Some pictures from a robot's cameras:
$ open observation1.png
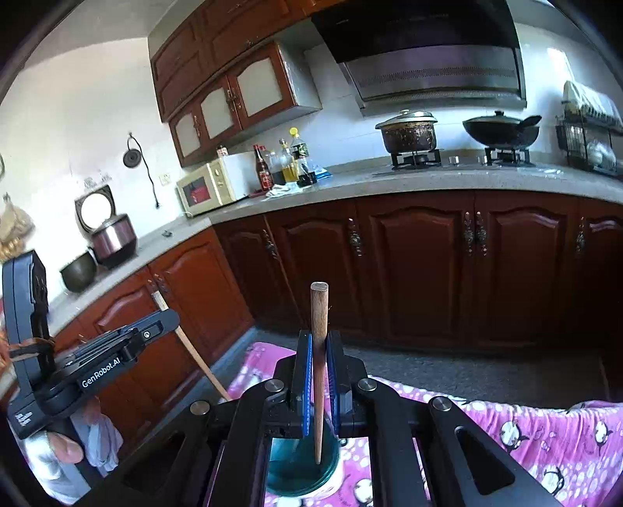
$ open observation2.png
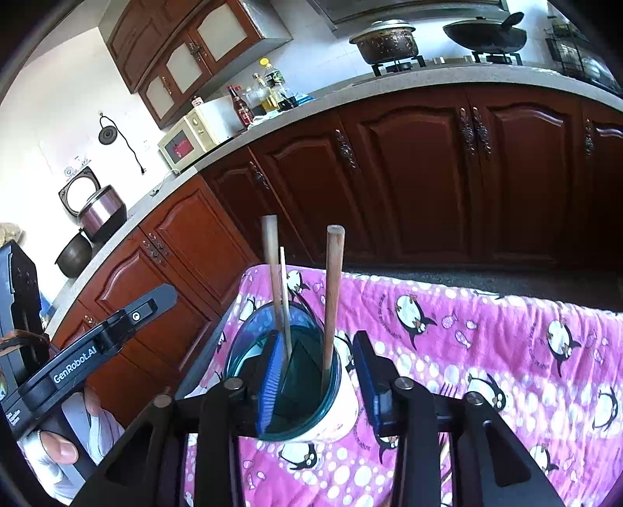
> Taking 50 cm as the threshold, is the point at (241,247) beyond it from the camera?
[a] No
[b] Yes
[b] Yes
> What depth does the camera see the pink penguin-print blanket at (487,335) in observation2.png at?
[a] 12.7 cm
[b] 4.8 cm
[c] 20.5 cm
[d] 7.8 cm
[c] 20.5 cm
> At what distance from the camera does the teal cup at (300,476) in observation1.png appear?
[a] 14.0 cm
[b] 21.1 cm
[b] 21.1 cm
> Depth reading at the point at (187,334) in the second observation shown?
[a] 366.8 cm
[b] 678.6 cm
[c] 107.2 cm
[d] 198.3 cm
[c] 107.2 cm
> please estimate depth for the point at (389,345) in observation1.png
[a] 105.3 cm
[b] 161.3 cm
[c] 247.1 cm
[a] 105.3 cm
